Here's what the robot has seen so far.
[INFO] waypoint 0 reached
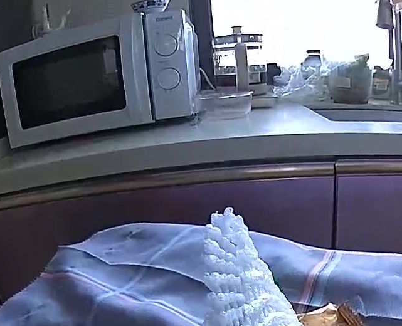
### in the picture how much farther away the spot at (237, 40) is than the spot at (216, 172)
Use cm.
My estimate is 41 centimeters.

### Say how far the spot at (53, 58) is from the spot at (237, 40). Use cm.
They're about 50 centimeters apart.

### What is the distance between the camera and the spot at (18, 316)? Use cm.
It's about 33 centimeters away.

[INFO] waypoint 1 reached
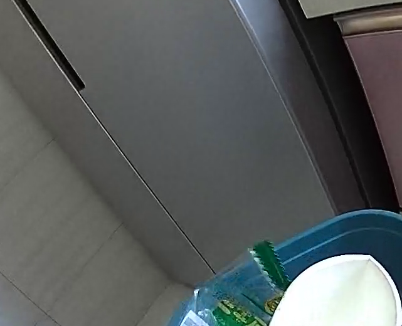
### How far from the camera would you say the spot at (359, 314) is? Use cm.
It's roughly 13 centimeters from the lens.

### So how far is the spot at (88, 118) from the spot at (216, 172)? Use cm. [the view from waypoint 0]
Somewhere around 36 centimeters.

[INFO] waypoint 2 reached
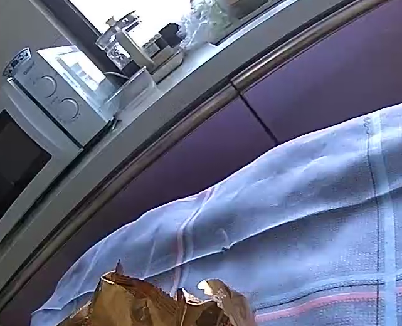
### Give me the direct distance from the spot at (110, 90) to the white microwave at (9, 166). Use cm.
Looks like 32 centimeters.

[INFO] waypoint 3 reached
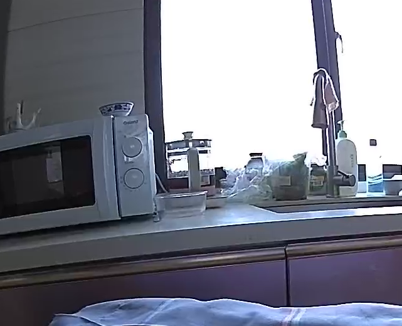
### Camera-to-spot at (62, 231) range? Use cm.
That's 87 centimeters.

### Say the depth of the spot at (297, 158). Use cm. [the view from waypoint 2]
28 centimeters from the camera.

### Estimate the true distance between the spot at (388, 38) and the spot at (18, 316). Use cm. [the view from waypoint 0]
My estimate is 135 centimeters.

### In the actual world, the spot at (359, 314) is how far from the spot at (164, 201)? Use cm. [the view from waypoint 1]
approx 81 centimeters

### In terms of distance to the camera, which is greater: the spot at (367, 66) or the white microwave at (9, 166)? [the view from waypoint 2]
The white microwave at (9, 166) is the more distant one.

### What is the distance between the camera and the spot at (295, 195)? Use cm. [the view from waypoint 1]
Approximately 57 centimeters.

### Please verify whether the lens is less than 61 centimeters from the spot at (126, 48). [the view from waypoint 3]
nope

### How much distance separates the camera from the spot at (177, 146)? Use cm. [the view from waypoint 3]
About 121 centimeters from the camera.

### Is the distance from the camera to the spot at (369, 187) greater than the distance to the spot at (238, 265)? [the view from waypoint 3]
yep

